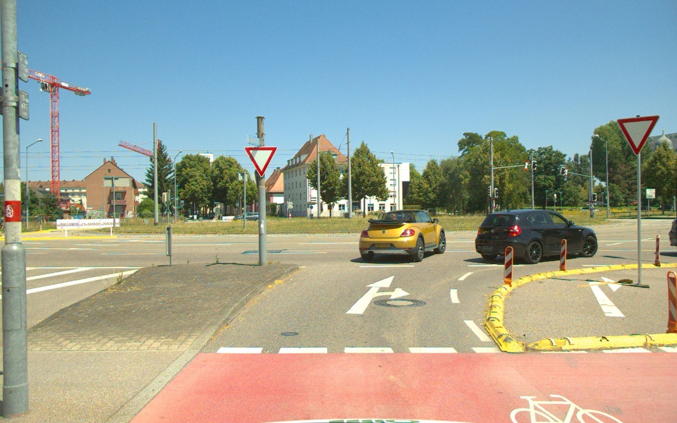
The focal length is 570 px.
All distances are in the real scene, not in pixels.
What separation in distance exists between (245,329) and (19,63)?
4.08 meters

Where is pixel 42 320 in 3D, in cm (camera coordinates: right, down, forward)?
(-443, 157, 835)

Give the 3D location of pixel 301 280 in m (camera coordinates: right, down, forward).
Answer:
(-0.92, 1.49, 12.36)

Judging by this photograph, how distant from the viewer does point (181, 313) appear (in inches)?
305

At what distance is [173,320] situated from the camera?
7.44 m

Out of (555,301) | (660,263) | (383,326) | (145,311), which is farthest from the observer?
(660,263)

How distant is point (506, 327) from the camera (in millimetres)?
7389

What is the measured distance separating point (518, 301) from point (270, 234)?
2128cm

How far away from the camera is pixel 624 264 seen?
14042 millimetres

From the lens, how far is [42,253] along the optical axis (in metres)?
22.2

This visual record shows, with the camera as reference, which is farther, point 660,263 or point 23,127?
point 660,263

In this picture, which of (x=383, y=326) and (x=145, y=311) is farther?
(x=145, y=311)

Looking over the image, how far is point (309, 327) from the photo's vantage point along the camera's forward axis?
7272mm

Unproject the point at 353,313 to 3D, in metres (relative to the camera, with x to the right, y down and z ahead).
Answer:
(0.14, 1.46, 8.25)

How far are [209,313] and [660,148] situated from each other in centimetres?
8362

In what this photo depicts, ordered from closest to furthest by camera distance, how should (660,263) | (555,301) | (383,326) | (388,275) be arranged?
(383,326) → (555,301) → (388,275) → (660,263)

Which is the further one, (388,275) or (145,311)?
(388,275)

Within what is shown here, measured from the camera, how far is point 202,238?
28.7 m

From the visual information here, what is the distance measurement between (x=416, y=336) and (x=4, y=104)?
4803mm

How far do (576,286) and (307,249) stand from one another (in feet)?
36.7

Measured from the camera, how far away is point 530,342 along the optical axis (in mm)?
6320

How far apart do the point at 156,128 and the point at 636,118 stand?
145 ft

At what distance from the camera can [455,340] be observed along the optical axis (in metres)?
6.68
